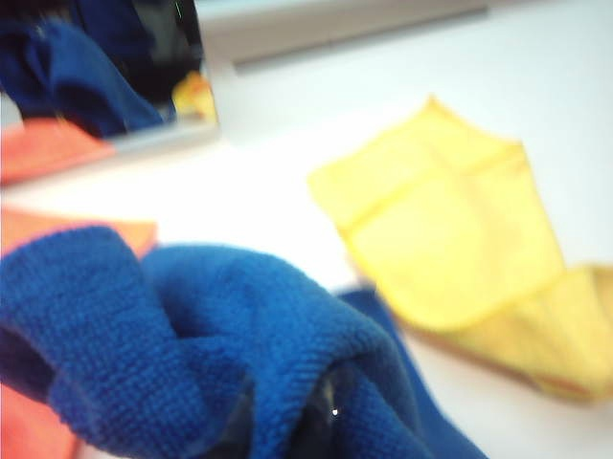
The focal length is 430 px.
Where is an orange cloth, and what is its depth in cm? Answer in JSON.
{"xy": [43, 145], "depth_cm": 30.2}
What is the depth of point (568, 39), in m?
0.557
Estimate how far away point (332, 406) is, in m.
0.084
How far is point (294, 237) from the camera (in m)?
0.291
